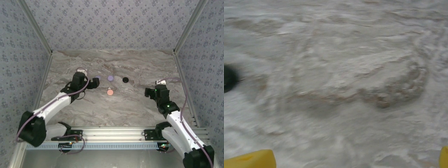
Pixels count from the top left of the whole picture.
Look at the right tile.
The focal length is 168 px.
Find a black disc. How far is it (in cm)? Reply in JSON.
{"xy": [225, 79], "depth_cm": 24.1}
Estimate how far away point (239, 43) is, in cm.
29.7
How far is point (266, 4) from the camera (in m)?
0.345
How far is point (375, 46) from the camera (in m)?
0.290
